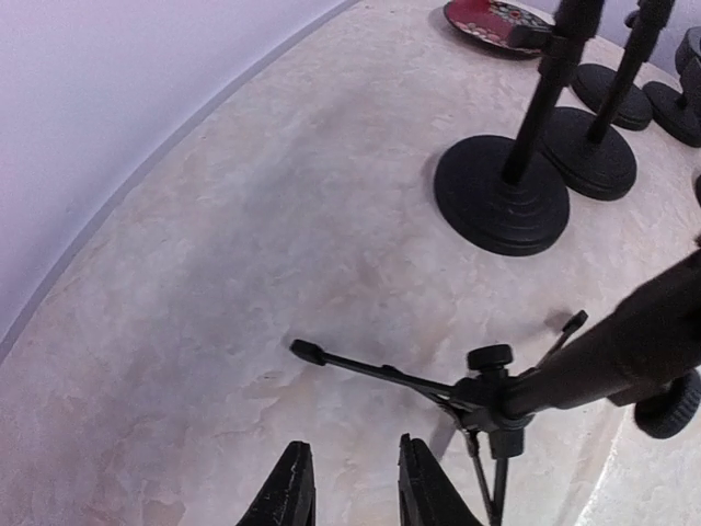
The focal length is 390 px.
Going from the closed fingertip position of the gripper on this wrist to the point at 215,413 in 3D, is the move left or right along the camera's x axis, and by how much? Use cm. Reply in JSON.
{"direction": "left", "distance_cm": 8.3}

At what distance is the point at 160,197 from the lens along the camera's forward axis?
29.2 cm

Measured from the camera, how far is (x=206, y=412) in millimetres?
212

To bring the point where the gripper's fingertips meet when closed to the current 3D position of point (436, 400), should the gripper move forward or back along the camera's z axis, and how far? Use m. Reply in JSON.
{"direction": "forward", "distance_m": 0.108}

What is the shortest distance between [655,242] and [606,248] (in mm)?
63

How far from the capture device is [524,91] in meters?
0.360

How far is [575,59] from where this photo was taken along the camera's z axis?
0.165 meters

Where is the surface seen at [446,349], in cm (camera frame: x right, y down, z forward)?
(5.8, 5.3, 23.1)

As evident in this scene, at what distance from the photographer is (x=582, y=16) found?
14.2cm

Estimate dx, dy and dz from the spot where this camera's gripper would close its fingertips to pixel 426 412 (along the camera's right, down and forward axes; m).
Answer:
(0.042, 0.036, 0.118)

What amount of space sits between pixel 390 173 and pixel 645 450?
28.4cm

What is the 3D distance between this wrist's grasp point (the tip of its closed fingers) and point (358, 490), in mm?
123

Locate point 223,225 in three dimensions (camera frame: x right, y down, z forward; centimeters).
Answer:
(-9.5, -2.9, 27.7)

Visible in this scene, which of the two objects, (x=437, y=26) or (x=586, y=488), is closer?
(x=586, y=488)

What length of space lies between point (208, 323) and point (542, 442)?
0.225 metres

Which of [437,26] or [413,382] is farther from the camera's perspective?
[437,26]

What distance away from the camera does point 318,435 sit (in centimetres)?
20.7

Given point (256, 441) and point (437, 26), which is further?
point (437, 26)

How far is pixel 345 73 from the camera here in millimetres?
369

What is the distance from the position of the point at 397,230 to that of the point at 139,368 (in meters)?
0.202

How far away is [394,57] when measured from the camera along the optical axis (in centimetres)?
38.4

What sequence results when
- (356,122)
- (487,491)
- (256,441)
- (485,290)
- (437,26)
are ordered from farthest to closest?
(437,26) > (356,122) > (485,290) > (256,441) > (487,491)

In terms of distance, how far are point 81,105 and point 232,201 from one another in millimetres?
154

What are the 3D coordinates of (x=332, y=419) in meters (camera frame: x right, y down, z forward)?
(-0.011, 0.090, 0.212)

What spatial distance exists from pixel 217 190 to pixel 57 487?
25.9cm

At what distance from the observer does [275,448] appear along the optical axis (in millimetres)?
203

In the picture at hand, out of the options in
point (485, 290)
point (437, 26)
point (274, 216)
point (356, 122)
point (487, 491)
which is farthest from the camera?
point (437, 26)
